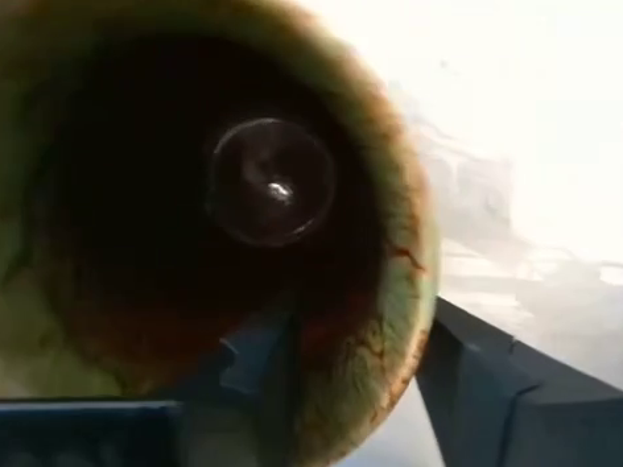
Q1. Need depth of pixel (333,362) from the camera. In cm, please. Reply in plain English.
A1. From the viewpoint of this photo, pixel (333,362) is 10 cm away.

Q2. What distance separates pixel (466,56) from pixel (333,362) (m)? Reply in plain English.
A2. The distance from pixel (466,56) to pixel (333,362) is 0.14 m.

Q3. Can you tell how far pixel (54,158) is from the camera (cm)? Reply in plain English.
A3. The distance between the lens and pixel (54,158) is 11 cm.

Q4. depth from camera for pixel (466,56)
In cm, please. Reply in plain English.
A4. The z-distance from the camera to pixel (466,56) is 17 cm.

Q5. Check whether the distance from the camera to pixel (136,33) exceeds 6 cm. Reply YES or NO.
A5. YES.

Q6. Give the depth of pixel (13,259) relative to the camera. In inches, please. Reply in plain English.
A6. From where the picture was taken, pixel (13,259) is about 4 in away.

